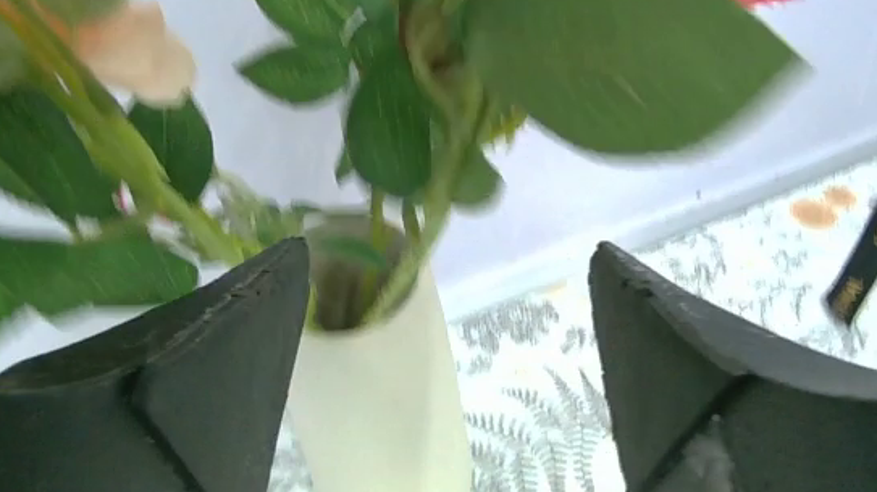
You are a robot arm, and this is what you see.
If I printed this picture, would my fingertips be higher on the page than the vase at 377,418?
yes
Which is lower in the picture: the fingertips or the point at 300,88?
the fingertips
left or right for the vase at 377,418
left
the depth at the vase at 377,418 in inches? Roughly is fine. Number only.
11
